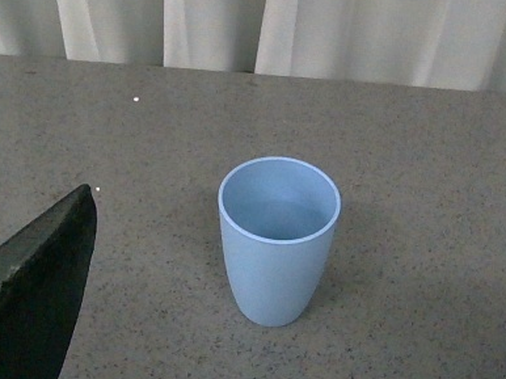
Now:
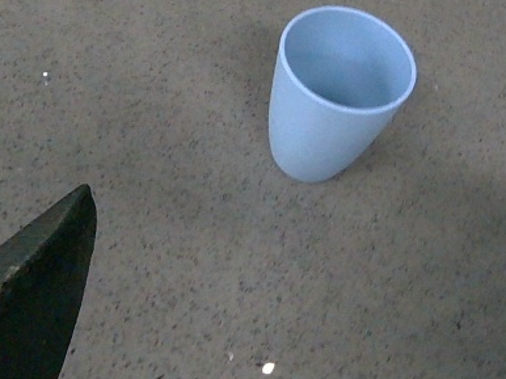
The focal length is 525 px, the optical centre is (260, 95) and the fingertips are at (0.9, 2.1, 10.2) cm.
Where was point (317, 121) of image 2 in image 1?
[266, 259]
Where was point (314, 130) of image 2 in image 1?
[266, 269]
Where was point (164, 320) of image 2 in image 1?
out of view
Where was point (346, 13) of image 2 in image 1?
[272, 161]
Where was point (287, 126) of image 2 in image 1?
[243, 273]
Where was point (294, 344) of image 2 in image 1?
out of view
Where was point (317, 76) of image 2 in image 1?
[259, 221]
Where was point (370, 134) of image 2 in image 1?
[317, 260]
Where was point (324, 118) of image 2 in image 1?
[271, 255]
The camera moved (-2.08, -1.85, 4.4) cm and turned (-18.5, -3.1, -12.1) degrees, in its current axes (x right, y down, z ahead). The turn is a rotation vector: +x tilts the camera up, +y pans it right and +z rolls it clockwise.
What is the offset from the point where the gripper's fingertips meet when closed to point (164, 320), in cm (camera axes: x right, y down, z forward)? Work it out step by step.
Match in image 1: out of view, so can't triangulate
Estimated depth ≈ 28.9 cm
Right of the camera = (x - centre x) × depth / focal length = (164 - 260) × 28.9 / 525 = -5.3 cm
Down from the camera = (y - centre y) × depth / focal length = (320 - 95) × 28.9 / 525 = 12.4 cm
Offset = (right, down, depth) - fingertips = (-5.3, 12.4, 28.9) - (0.9, 2.1, 10.2) = (-6.2, 10.3, 18.7) cm
Would closing now pinch that exact spot? no
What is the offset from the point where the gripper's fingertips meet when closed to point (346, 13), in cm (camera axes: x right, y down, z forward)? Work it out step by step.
Match in image 1: (272, 161)
Lens distortion: small
Corrected for the turn = (272, 161) rotated by (18.5, 3.1, 12.1) degrees = (305, -5)
Parallax in x = 305 - 346 = -41 px
Pixels from centre = 305 - 260 = 45 px
Depth = (focal length × move right - pixels from centre × move ahead) / parallax = (525 × (-2.08) - 45 × 4.4) / (-41) = (-1092 - 198) / (-41) = -1290 / (-41) = 31.5 cm
Right of the camera = (x - centre x) × depth / focal length = (346 - 260) × 31.5 / 525 = 5.2 cm
Down from the camera = (y - centre y) × depth / focal length = (13 - 95) × 31.5 / 525 = -4.9 cm
Offset = (right, down, depth) - fingertips = (5.2, -4.9, 31.5) - (0.9, 2.1, 10.2) = (4.3, -7.0, 21.3) cm
Would closing now pinch that exact spot? no
